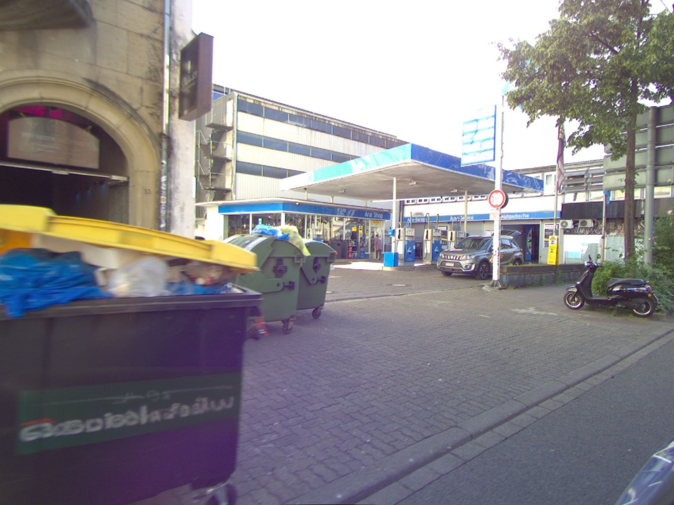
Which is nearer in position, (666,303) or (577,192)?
(666,303)

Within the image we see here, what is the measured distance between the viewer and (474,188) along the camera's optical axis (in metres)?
22.7

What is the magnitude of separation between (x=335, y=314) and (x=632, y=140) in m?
10.7

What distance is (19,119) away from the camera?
580 centimetres

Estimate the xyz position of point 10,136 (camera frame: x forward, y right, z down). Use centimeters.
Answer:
(575, -455, -155)

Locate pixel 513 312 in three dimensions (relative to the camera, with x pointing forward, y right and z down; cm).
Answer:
(904, 379, 125)

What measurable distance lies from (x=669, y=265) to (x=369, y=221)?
1714 centimetres

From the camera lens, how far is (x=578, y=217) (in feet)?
98.5

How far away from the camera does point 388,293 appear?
10814 mm

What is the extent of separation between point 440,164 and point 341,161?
4.57m

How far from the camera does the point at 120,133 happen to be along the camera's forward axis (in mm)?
6170

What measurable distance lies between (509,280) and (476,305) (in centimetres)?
469

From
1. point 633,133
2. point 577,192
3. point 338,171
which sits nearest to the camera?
point 633,133

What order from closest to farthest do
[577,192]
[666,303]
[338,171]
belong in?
[666,303] < [338,171] < [577,192]

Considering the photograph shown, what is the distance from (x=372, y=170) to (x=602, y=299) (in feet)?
33.7

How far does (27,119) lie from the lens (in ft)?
19.2

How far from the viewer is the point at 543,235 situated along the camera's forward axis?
104 ft

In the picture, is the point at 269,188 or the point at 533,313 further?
the point at 269,188

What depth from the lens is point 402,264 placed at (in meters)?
18.9

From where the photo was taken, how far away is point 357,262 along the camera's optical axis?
22612mm

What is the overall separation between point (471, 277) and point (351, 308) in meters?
7.94

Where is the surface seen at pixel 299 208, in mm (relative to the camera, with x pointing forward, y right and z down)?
(23516, -2127, -2419)

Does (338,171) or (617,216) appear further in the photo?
(617,216)
